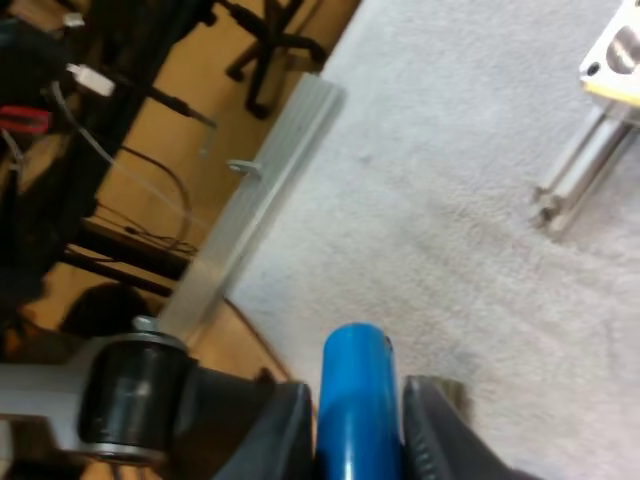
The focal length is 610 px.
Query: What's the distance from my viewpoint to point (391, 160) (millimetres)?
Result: Around 563 mm.
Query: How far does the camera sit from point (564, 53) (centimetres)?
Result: Somewhere near 46.0 cm.
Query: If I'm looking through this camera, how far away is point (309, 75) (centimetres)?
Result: It's about 70.3 cm away.
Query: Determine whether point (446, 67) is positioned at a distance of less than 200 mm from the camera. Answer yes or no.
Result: No.
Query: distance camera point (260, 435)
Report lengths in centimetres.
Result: Looks like 8.9 cm.
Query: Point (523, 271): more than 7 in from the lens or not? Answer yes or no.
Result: Yes.
